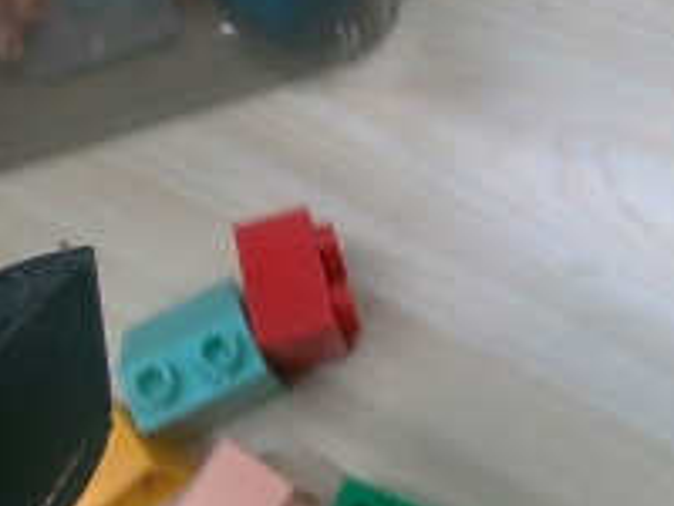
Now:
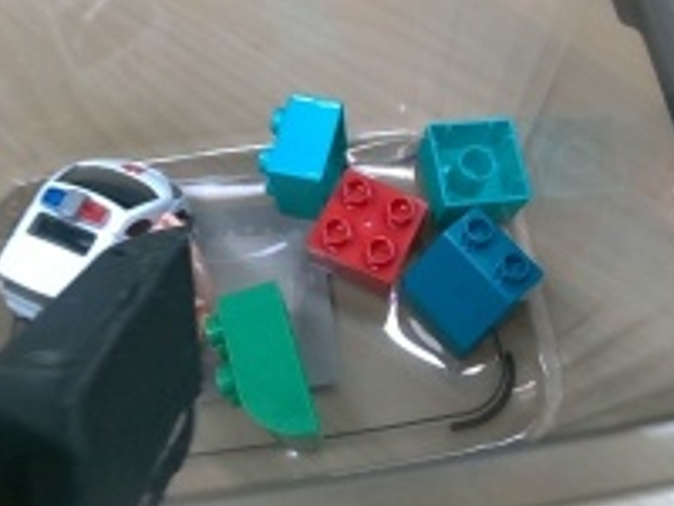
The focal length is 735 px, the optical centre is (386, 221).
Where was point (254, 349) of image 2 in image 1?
out of view
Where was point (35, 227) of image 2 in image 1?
out of view
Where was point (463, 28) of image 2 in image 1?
out of view
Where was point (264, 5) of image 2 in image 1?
out of view
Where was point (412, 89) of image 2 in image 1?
out of view
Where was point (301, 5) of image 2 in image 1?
out of view
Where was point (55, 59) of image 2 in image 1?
out of view
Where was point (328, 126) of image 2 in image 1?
out of view
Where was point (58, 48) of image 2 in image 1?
out of view
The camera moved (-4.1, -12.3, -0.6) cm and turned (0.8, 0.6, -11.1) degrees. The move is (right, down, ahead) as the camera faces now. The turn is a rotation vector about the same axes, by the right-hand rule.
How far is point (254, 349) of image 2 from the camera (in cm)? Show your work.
Same point in image 1: out of view, so can't triangulate
Estimated depth ≈ 21.8 cm
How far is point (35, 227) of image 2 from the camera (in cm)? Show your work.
Same point in image 1: out of view, so can't triangulate
Estimated depth ≈ 22.2 cm
